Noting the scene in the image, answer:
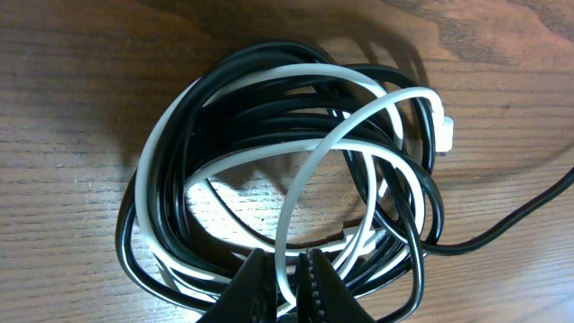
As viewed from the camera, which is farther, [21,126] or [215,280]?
[215,280]

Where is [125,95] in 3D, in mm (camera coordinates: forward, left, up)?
(83, 46, 19)

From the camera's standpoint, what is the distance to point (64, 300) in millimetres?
110

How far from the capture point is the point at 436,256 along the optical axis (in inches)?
6.54

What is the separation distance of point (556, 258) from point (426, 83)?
204mm

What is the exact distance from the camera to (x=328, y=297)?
0.064 m

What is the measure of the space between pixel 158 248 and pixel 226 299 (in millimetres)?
43

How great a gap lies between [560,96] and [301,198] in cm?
12.8

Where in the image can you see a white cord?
(302,174)

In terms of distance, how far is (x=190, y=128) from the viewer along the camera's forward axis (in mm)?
85

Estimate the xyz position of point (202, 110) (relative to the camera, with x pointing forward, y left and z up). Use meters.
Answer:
(0.086, 0.025, 0.015)

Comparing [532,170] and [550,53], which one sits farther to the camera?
[532,170]

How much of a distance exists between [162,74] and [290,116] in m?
0.040

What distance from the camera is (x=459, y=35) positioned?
104 mm

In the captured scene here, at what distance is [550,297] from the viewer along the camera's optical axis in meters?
0.242

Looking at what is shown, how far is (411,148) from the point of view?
0.122m

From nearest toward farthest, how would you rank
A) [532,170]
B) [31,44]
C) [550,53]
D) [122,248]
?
1. [31,44]
2. [122,248]
3. [550,53]
4. [532,170]

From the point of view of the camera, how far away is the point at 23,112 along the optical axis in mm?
78
